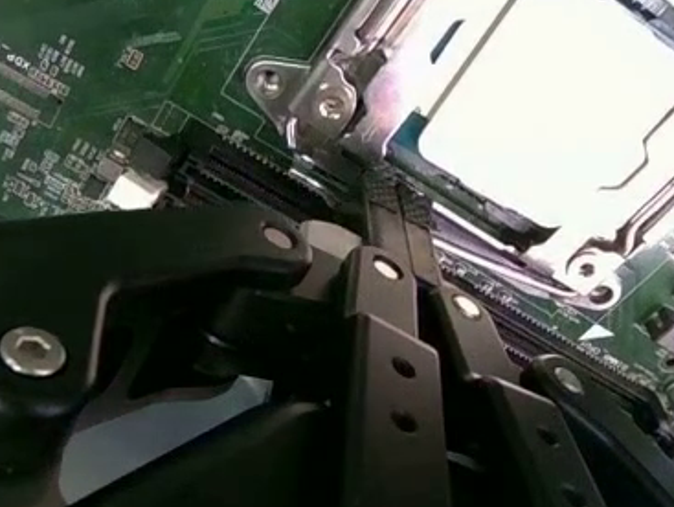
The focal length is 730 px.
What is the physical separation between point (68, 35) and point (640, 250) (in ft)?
0.427

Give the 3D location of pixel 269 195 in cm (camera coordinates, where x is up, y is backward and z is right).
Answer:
(1.2, -15.7, -1.5)

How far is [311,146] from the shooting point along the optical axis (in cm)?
15.3

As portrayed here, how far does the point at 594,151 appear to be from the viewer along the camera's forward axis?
14.8 centimetres

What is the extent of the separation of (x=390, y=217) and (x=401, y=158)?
1.8 centimetres

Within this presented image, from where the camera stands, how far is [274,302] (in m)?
0.106

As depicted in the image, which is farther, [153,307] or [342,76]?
[342,76]

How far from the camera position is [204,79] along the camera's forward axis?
0.488 ft

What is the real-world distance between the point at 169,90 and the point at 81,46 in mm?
19

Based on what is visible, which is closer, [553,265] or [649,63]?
[649,63]

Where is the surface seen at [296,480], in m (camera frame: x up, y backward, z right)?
(-0.024, -0.077, -0.004)

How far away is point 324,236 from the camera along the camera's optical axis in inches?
5.14

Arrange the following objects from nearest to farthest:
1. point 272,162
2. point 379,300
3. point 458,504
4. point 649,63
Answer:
1. point 458,504
2. point 379,300
3. point 649,63
4. point 272,162

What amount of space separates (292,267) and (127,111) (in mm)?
66

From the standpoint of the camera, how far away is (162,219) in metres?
0.101

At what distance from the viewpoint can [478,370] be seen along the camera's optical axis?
10.6 cm

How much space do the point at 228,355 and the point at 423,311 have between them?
1.36 inches

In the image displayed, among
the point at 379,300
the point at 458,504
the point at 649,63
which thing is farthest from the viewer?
the point at 649,63

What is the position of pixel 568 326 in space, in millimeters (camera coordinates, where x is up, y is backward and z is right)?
(-18, -183, 58)

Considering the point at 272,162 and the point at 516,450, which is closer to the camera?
the point at 516,450

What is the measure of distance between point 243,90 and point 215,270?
0.063 m

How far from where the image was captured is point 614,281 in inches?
6.84

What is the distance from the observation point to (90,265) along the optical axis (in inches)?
3.39
